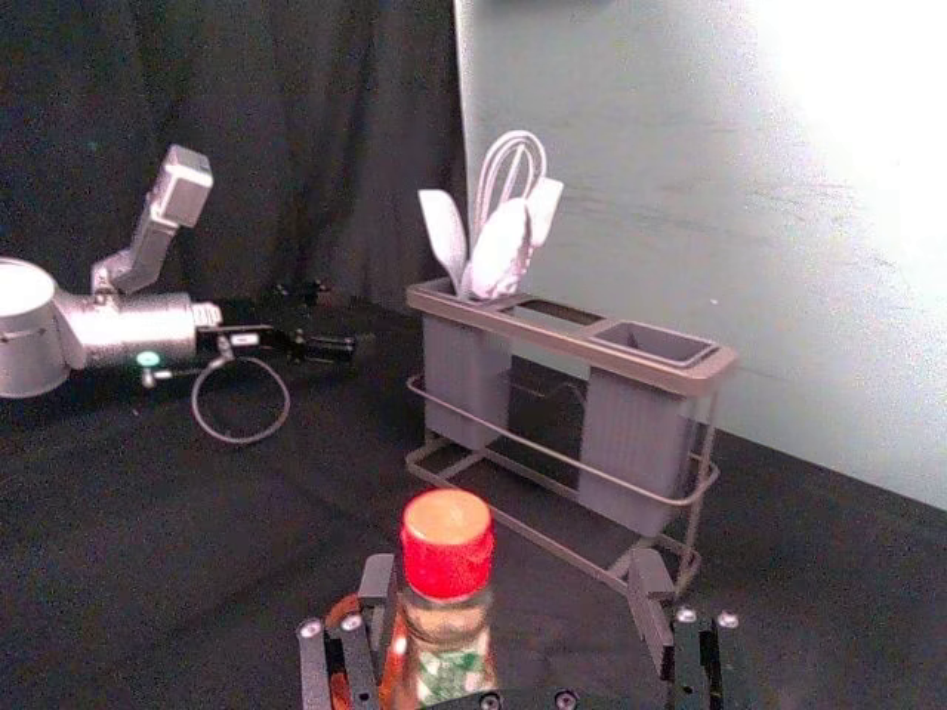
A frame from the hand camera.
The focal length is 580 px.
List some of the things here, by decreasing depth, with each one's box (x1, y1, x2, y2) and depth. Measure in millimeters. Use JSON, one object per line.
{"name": "white spatula", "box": [419, 189, 468, 296], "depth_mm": 452}
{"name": "gray utensil holder rack", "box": [405, 278, 737, 596], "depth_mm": 351}
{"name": "bottle with red cap", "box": [391, 490, 497, 710], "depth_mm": 189}

